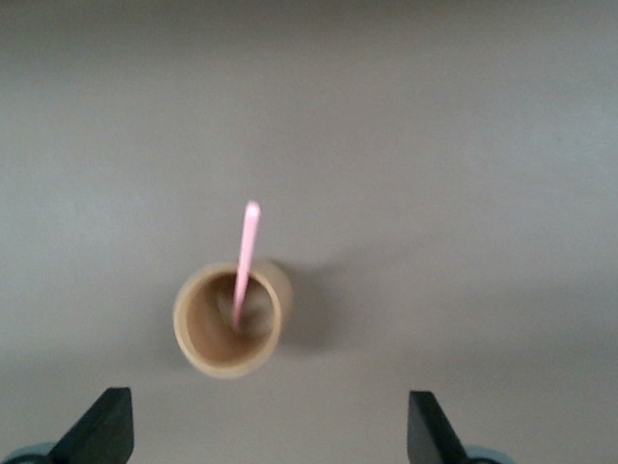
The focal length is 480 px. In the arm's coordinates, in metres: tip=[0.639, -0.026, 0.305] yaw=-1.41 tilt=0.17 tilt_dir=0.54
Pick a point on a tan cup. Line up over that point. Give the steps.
Tan cup: pixel (225, 352)
Going straight down, the gripper lands at: (312, 301)
Gap right in the image ≈ -0.070 m
Gap up in the image ≈ -0.034 m
Image right, in the arm's axes = (cos(yaw), sin(yaw)) = (cos(-1.41), sin(-1.41)) = (0.160, -0.987)
Image up, in the arm's axes = (-sin(yaw), cos(yaw)) = (0.987, 0.160)
Move = gap right * image right + gap up * image up = -0.070 * (0.160, -0.987) + (-0.034) * (0.987, 0.160) = (-0.045, 0.064) m
Goal = tip + move = (0.639, -0.026) + (-0.045, 0.064) = (0.594, 0.038) m
Distance to move = sqrt((-0.045)^2 + 0.064^2) = 0.078 m
Lined up to begin with (within 0.02 m)? 0.078 >= 0.02, so no
